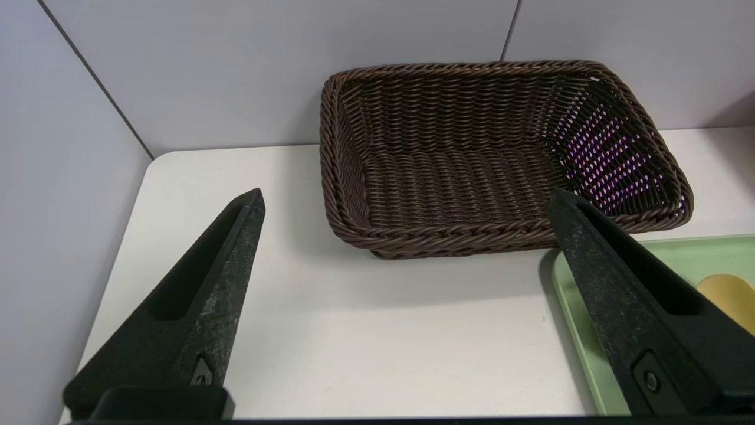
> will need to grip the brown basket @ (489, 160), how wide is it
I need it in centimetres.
19.1
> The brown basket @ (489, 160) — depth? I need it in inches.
17.2
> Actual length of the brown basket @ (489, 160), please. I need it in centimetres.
29.9
